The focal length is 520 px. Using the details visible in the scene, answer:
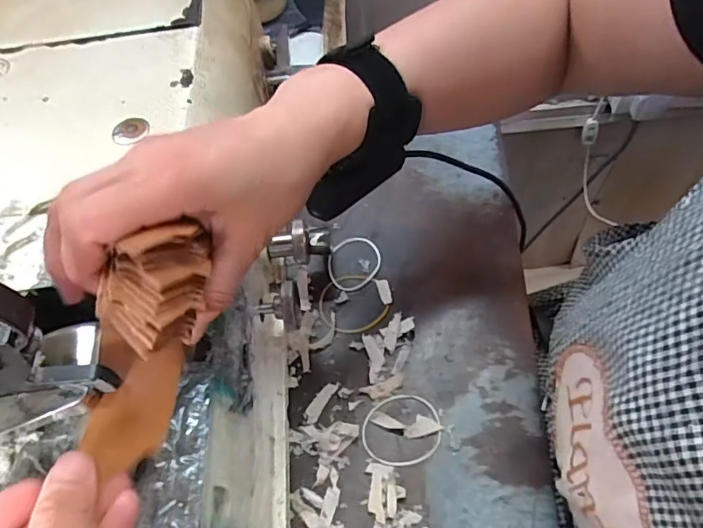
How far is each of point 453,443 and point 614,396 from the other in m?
0.152

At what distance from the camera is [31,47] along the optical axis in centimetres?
39.5

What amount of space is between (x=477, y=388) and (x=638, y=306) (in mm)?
166

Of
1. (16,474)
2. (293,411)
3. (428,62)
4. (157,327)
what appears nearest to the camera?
(157,327)

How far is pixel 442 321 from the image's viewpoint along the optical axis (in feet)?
1.323

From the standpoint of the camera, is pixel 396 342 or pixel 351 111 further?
pixel 396 342

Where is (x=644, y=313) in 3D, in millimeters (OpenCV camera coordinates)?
(126, 21, 223)

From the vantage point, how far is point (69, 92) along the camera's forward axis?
1.193 feet

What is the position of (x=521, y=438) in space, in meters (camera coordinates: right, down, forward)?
(0.117, 0.120, 0.355)

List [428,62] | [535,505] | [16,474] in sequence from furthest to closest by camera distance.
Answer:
[535,505] > [428,62] > [16,474]

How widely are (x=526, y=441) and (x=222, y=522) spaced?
21.0cm

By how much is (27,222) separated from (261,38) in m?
0.273

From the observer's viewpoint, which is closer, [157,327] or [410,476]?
[157,327]

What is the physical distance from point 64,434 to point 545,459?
0.289 m

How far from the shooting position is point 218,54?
0.398 meters

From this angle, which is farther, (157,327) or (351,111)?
(351,111)

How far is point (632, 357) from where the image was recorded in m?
0.219

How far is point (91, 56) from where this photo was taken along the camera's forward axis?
15.13 inches

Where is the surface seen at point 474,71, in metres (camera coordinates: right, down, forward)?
(0.067, -0.105, 0.283)

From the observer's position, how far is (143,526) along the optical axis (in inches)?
8.70

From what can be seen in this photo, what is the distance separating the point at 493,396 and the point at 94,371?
0.262m

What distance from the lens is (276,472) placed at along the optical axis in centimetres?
33.6

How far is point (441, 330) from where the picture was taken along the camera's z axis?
399 mm
